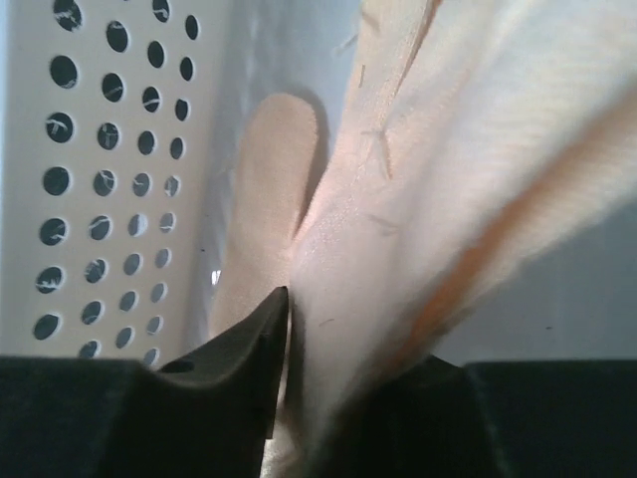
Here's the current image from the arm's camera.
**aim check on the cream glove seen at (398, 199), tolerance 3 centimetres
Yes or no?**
no

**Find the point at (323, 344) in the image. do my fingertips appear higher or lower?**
The fingertips are higher in the image.

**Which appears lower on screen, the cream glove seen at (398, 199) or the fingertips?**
In the picture, the fingertips appear lower than the cream glove seen at (398, 199).

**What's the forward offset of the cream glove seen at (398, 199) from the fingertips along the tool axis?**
Something like 13 millimetres.

